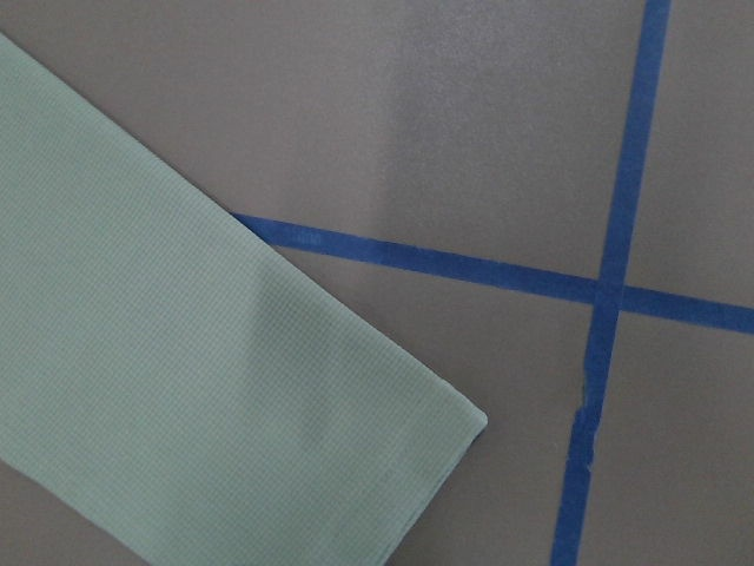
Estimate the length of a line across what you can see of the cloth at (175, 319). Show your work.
Physical size ≈ 13.2 cm
Edge pixels: (46, 486), (245, 230)
Size in the image = √((245 - 46)² + (486 - 230)²) = 324 px
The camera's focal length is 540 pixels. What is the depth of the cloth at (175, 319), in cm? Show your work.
Distance from the camera = focal length · physical size / size in the image = 540 · 13.2 / 324 = 22.0 cm
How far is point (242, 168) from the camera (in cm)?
22.7
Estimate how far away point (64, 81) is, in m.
0.234
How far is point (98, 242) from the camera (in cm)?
22.8
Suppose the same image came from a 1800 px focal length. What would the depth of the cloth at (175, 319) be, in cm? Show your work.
Distance from the camera = focal length · physical size / size in the image = 1800 · 13.2 / 324 = 73.3 cm
